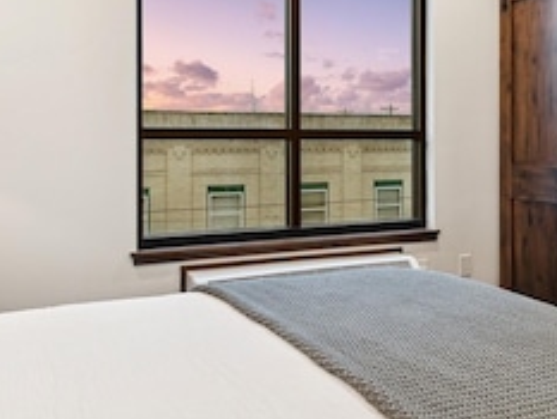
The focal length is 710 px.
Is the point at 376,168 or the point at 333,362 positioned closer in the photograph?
the point at 333,362

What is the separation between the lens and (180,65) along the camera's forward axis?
12.9 ft

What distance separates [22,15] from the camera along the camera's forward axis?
10.1ft

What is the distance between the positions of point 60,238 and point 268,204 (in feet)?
3.55

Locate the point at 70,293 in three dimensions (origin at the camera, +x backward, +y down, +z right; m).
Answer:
(-3.23, 0.33, -0.81)

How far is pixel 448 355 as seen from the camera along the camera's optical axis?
4.55 feet

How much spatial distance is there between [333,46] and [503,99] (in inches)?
39.2

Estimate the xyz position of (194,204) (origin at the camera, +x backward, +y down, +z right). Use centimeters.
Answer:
(-394, -4, -40)

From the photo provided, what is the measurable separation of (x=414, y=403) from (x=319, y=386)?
0.21m

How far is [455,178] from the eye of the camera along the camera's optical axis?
3.73m

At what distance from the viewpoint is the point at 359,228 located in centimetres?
371

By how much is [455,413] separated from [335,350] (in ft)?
1.35

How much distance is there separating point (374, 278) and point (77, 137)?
62.8 inches

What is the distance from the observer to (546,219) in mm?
3507

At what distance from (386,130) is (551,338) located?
2.51 metres

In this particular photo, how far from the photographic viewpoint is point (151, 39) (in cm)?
381

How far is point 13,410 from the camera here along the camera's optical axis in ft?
4.29

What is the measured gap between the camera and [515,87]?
3.67 meters

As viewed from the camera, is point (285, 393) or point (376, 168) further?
point (376, 168)

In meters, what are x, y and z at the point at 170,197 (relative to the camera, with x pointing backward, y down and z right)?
(-3.90, -0.08, -0.51)
